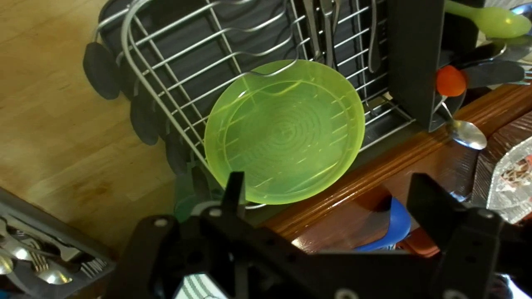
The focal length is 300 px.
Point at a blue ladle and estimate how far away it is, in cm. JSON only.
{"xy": [396, 222], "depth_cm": 49.2}
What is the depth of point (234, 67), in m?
0.377
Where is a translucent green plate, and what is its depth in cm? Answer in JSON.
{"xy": [286, 129], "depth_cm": 36.4}
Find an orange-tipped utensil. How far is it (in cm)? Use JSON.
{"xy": [451, 81], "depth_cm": 35.1}
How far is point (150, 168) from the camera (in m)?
0.482
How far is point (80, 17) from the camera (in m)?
0.323
